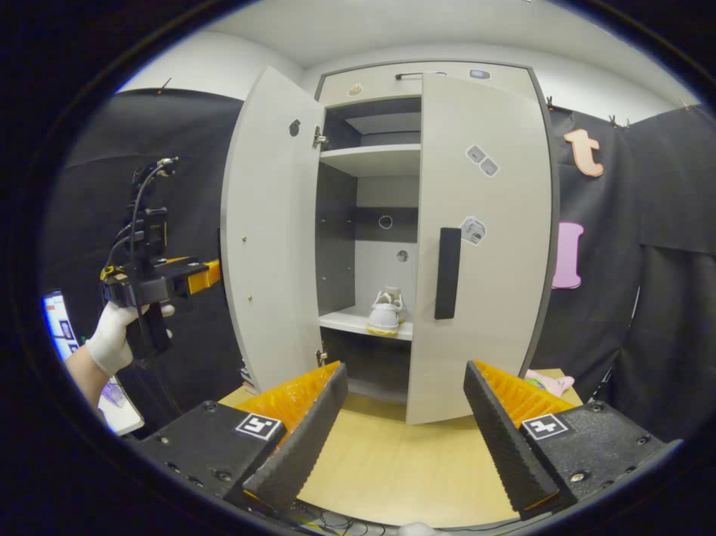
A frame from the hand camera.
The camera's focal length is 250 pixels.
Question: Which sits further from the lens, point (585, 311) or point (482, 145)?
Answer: point (585, 311)

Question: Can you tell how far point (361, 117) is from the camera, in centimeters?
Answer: 52.9 cm

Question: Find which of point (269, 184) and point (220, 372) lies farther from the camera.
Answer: point (220, 372)

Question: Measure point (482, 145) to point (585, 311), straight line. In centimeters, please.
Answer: 98.4 cm

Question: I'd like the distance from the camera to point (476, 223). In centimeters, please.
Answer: 35.1 cm

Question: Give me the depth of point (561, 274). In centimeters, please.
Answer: 74.1 cm

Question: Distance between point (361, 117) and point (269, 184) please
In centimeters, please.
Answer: 37.1 cm

